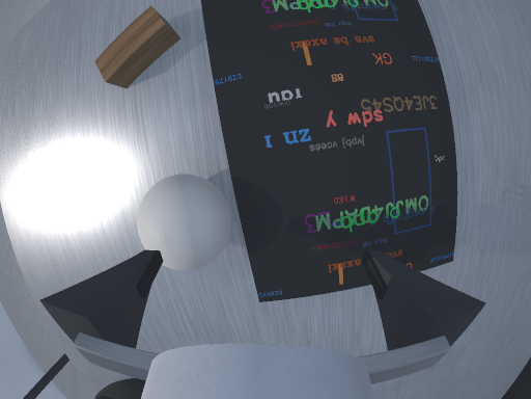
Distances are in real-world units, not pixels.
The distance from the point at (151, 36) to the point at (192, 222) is 12.2 cm.
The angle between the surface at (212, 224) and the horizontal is 56 degrees.
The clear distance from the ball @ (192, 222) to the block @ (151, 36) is 8.4 cm.
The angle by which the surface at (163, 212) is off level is 26 degrees.
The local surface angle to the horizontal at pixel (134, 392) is 75 degrees.
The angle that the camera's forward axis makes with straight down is 13 degrees.
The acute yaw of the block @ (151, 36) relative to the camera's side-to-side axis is 35 degrees.
